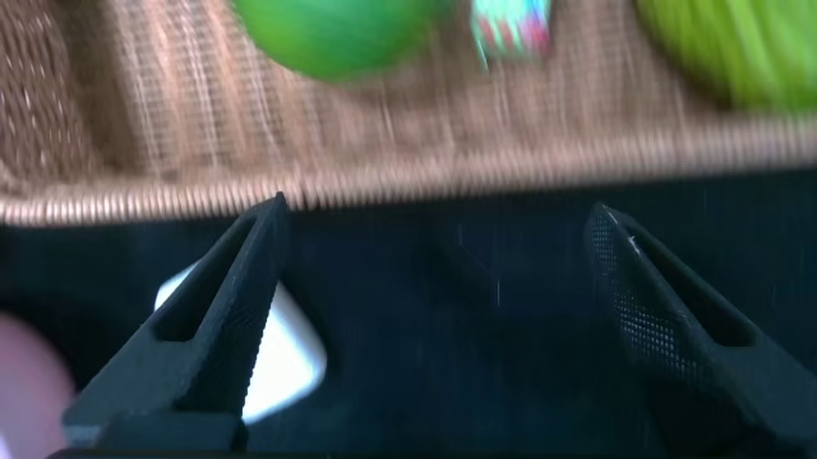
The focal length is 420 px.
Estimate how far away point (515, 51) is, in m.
0.190
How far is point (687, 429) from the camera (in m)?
0.082
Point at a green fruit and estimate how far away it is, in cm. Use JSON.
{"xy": [333, 38], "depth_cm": 14.2}
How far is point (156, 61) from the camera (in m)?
0.201
